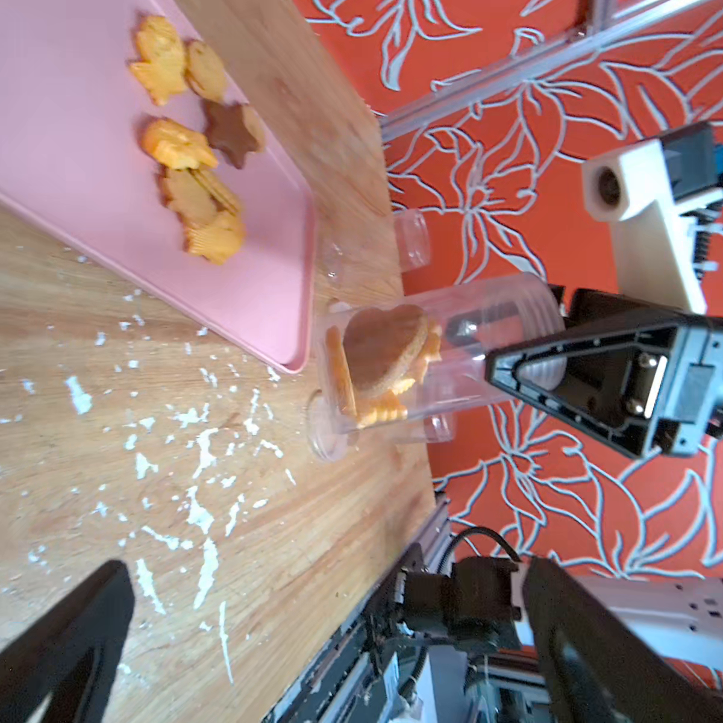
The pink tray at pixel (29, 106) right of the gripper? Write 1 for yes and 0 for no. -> 0
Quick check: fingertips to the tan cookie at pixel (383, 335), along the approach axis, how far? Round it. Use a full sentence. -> Depth-wise, along the approach, the tan cookie at pixel (383, 335) lies in front of the fingers by 14 cm.
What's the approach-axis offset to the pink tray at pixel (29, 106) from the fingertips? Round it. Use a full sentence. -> Ignoring sideways offset, the pink tray at pixel (29, 106) is ahead of the fingertips along the gripper's axis by 19 cm.
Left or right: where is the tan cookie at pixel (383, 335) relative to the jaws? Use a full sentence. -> Relative to the end effector, the tan cookie at pixel (383, 335) falls on the right.
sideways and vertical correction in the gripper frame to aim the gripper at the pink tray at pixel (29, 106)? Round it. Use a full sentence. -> To center the pink tray at pixel (29, 106) on the tool axis, the gripper moves 16 cm to the left and 10 cm up.
